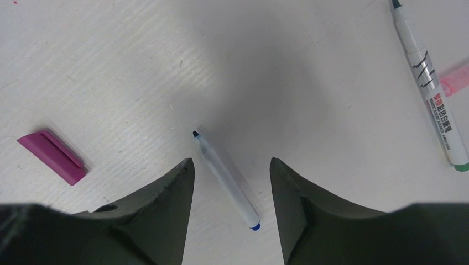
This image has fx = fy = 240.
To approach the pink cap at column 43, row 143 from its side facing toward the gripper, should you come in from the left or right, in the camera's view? Right
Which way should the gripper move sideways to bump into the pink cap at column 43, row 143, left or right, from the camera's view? Left
